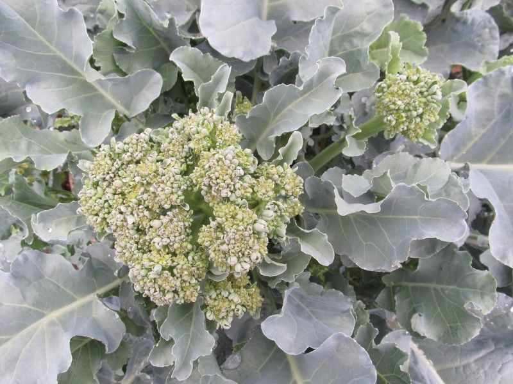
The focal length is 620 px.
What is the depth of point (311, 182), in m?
0.406
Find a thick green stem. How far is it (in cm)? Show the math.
Position in the image: (340, 143)
Edge pixels: (310, 165), (382, 120)
Size in the image = √((382 − 310)² + (165 − 120)²) = 85 px
True size ≈ 5.9 cm
Distance from the camera = focal length × true size / size in the image = 620 × 5.9 / 85 = 43.0 cm
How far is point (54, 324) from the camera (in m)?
0.389
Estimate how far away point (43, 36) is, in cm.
40.0
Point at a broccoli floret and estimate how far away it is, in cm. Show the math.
Position in the image: (190, 210)
Edge pixels: (96, 156), (265, 254)
Size in the image = √((265 − 96)² + (254 − 156)²) = 195 px
True size ≈ 11.5 cm
Distance from the camera = focal length × true size / size in the image = 620 × 11.5 / 195 = 36.6 cm
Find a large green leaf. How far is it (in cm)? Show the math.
Position in the image: (382, 223)
Edge pixels: (306, 210), (465, 228)
Size in the image = √((465 − 306)² + (228 − 210)²) = 160 px
True size ≈ 9.8 cm
Distance from the camera = focal length × true size / size in the image = 620 × 9.8 / 160 = 38.0 cm
